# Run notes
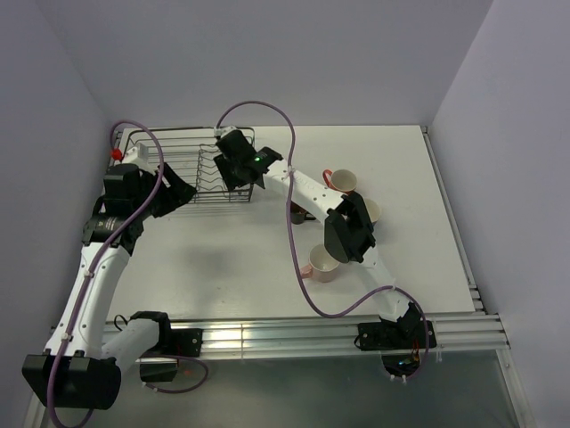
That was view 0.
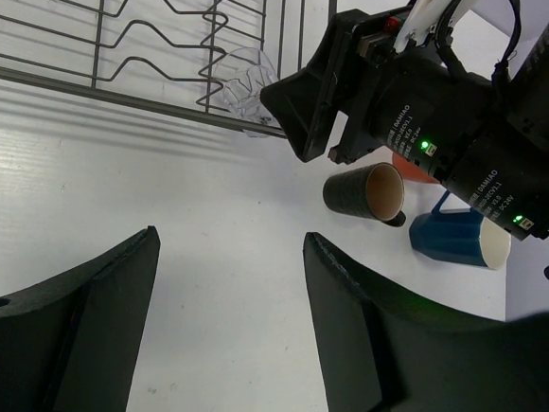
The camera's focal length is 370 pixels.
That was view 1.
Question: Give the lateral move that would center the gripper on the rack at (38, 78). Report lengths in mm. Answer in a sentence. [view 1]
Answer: Taken left-right from the claw, the rack at (38, 78) is located 168 mm to the left.

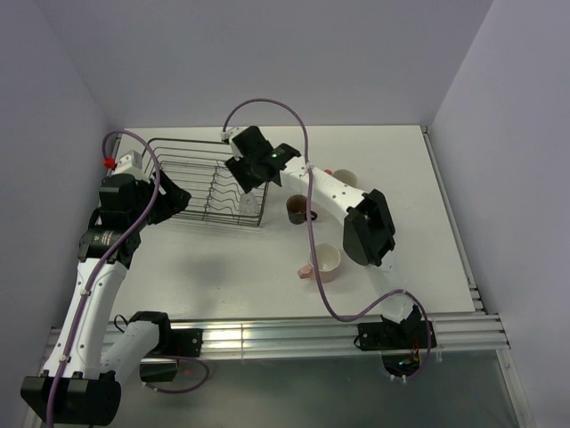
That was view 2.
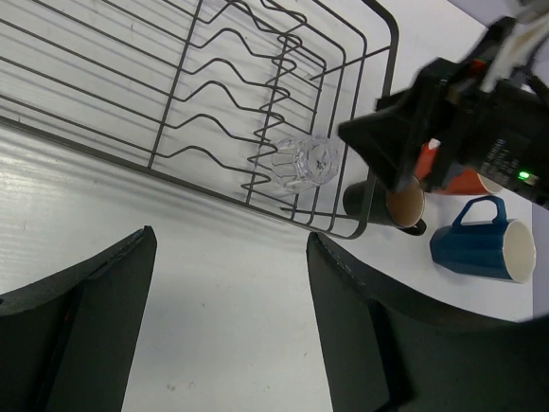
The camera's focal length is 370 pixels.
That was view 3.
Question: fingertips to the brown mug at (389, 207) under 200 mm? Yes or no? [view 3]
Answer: No

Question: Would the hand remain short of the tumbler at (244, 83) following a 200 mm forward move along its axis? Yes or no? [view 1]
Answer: Yes

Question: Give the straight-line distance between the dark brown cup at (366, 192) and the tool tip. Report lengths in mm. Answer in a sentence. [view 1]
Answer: Measured from the fingertips, the dark brown cup at (366, 192) is 300 mm away.

